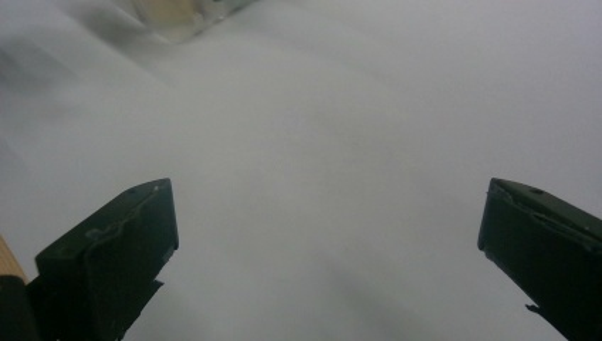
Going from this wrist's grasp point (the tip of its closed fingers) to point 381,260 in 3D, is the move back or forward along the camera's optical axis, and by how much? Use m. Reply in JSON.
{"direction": "forward", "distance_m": 0.051}

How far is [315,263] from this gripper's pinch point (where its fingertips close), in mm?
68

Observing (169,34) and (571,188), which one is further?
(169,34)

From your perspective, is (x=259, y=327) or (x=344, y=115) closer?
(x=259, y=327)

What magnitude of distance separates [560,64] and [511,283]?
0.601ft

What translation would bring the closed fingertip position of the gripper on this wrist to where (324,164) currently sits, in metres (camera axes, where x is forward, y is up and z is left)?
(0.088, 0.013, -0.007)

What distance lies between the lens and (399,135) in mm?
208

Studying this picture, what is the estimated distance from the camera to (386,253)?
165mm

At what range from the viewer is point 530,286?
0.236 feet

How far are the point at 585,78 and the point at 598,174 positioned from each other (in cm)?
8.5

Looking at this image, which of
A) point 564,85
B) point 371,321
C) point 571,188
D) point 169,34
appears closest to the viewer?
point 371,321

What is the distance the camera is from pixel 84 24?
1.017 feet

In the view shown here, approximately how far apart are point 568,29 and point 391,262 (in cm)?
25.8

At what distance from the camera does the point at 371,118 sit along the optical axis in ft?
0.715

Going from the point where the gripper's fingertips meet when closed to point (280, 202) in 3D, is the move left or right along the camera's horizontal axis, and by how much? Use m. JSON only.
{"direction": "left", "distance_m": 0.021}

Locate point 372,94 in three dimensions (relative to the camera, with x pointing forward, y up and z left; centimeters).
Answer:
(23.0, 5.7, -5.5)

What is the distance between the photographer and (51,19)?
0.319 meters

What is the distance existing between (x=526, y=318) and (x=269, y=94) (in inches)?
8.12

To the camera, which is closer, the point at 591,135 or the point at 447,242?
the point at 447,242

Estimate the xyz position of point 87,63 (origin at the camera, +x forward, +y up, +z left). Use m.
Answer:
(0.276, 0.098, 0.192)

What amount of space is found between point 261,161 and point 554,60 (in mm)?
237

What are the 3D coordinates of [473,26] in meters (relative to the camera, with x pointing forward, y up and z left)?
(0.266, 0.126, -0.151)

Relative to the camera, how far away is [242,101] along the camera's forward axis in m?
0.237

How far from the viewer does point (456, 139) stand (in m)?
0.202

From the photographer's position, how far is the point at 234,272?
0.167 meters

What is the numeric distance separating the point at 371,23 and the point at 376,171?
0.522 feet

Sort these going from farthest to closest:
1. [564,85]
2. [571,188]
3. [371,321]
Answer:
[564,85] > [571,188] > [371,321]
